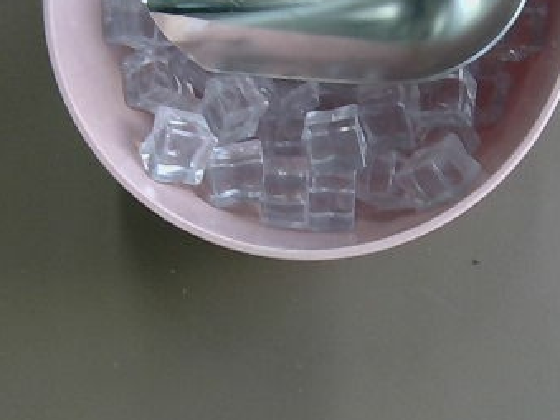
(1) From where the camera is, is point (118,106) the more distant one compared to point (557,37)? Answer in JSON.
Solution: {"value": true}
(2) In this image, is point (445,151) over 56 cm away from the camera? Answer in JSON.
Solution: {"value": false}
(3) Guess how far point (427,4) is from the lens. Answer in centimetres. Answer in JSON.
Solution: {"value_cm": 27.6}
